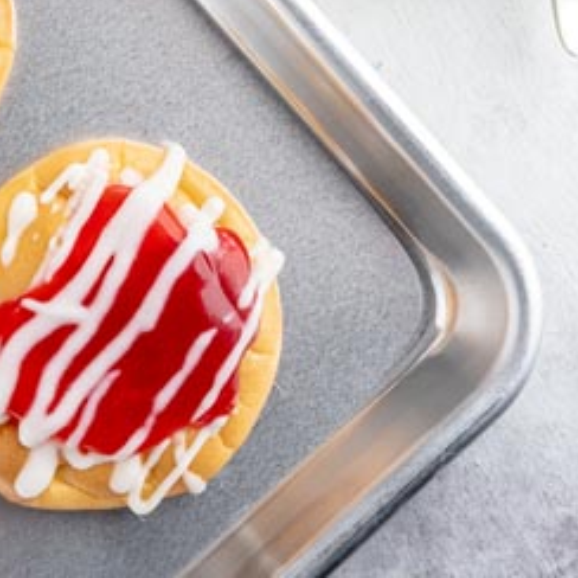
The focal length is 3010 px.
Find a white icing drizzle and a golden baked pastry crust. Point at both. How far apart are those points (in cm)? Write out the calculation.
White icing drizzle: pixel (88, 320), depth ≈ 77.2 cm
Golden baked pastry crust: pixel (20, 278), depth ≈ 77.3 cm
Offset in the image plane ≈ 2.1 cm
Depth offset = 77.3 - 77.2 = 0.1 cm
Straight-line distance = √(offset in the image plane² + depth offset²) = √(2.1² + 0.1²) = 2.1 cm
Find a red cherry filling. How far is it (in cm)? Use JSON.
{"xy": [157, 351], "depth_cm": 77.0}
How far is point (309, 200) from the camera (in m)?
0.797
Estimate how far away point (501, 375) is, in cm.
76.6
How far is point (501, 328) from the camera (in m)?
0.777
